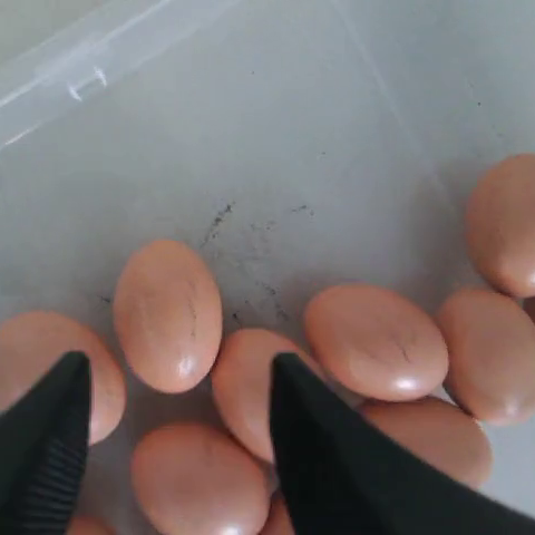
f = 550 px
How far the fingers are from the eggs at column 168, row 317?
3.0 in

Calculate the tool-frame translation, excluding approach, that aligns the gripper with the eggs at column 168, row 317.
left: 0.2 in and down: 0.8 in

